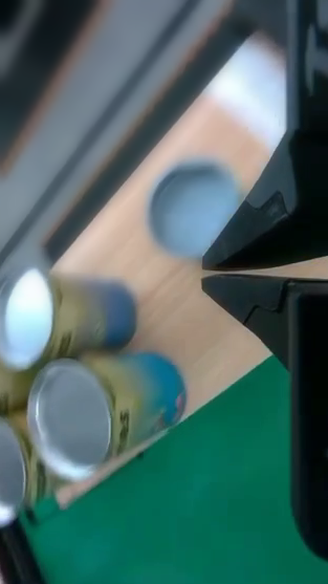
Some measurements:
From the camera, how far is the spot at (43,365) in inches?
9.5

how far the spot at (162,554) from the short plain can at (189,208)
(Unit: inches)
18.3

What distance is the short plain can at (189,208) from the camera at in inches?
10.9

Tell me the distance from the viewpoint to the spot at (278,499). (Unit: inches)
15.3

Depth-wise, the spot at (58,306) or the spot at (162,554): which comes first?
spot at (58,306)

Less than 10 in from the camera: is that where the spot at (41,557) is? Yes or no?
No.

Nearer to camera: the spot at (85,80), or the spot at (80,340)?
spot at (80,340)

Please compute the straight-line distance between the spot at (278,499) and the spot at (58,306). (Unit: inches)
13.8

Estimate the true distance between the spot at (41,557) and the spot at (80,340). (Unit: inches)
21.9

